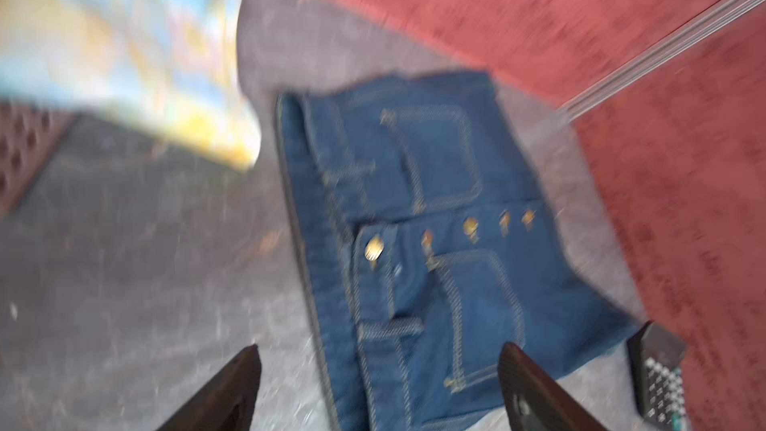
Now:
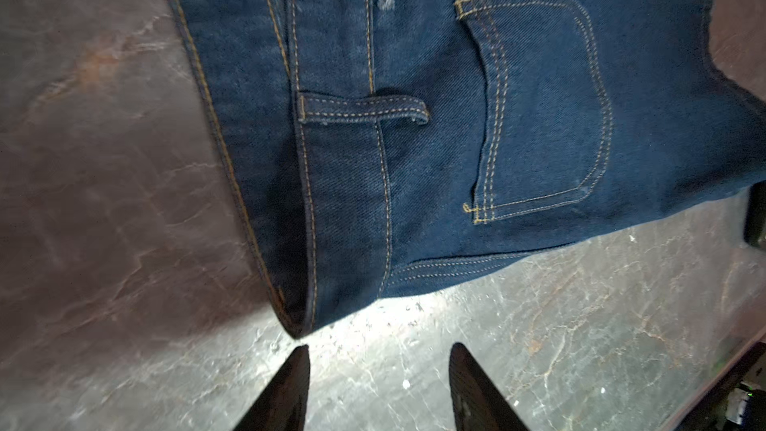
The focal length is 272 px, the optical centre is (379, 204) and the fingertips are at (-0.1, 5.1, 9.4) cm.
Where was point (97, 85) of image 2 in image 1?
[265, 251]
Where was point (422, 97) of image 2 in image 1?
[418, 316]
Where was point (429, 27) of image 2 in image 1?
[417, 278]
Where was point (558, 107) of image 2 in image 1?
[488, 310]
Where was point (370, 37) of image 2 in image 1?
[390, 287]
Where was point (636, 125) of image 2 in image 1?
[535, 312]
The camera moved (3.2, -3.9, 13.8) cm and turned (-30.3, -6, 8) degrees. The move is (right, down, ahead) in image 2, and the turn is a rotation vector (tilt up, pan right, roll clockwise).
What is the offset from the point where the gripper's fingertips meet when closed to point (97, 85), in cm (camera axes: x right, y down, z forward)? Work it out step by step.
In image 1: (265, 251)
Lens distortion: small
Corrected for the turn = (265, 251) rotated by (30.3, 6, -8) degrees = (291, 118)
Parallax in x = 291 - 97 = 194 px
Pixels from centre = 291 - 379 = -88 px
Depth = (focal length * move right - pixels from centre * move ahead) / parallax = (272 * 3.2 - (-88) * 13.8) / 194 = (870.4 - (-1214.4)) / 194 = 2084.8 / 194 = 10.7 cm
Right of the camera ≈ -11.1 cm
Down from the camera ≈ -4.4 cm
Offset = (right, down, depth) - fingertips = (-11.1, -4.4, 10.7) - (-0.1, 5.1, 9.4) = (-11.0, -9.5, 1.3) cm
Between the fingers? no
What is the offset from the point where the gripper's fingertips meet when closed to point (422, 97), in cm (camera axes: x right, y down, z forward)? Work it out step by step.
In image 1: (418, 316)
Lens distortion: small, but non-square pixels can throw off triangulation
Estimated depth ≈ 13.5 cm
Right of the camera ≈ 2.1 cm
Down from the camera ≈ -5.0 cm
Offset = (right, down, depth) - fingertips = (2.1, -5.0, 13.5) - (-0.1, 5.1, 9.4) = (2.2, -10.1, 4.1) cm
Between the fingers? no
